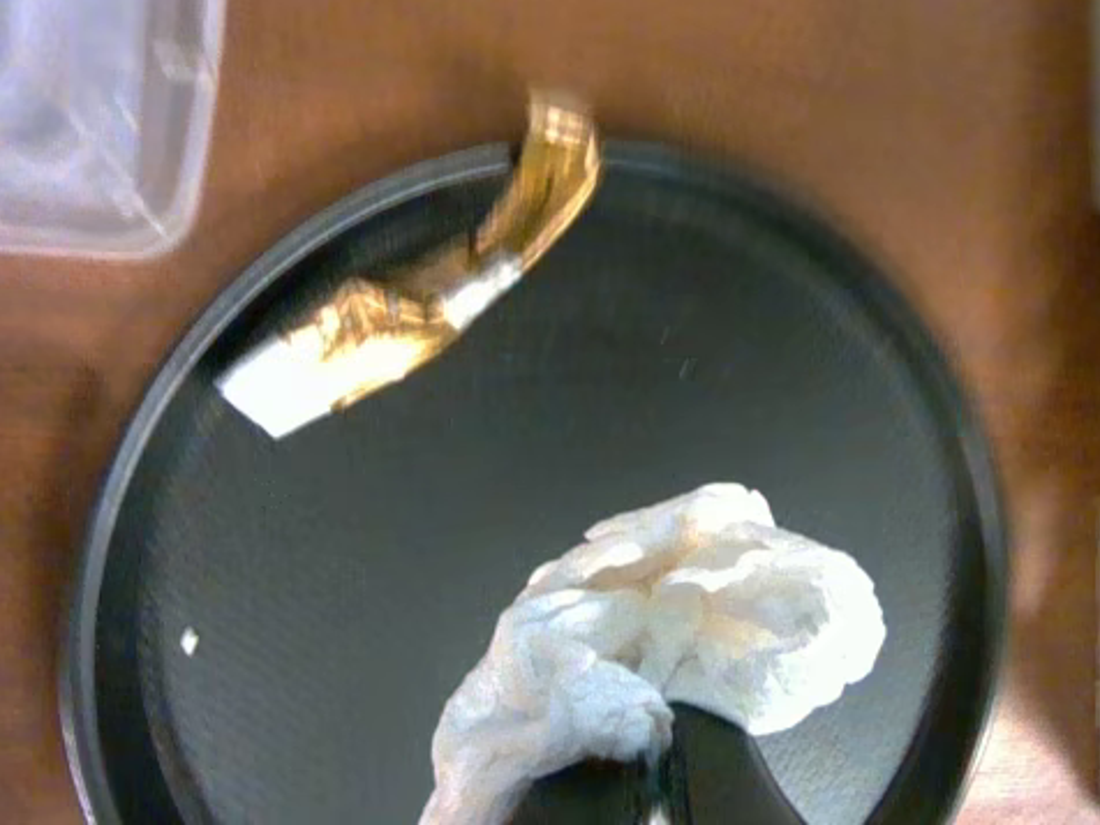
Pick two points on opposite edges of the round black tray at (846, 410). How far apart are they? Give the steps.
Real span ≈ 35.8 cm
Edge pixels: (105, 482), (994, 482)
Span in the image = 994 - 105 = 889 px
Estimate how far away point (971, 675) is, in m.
0.346
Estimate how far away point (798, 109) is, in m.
0.345
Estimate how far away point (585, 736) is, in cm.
6.9
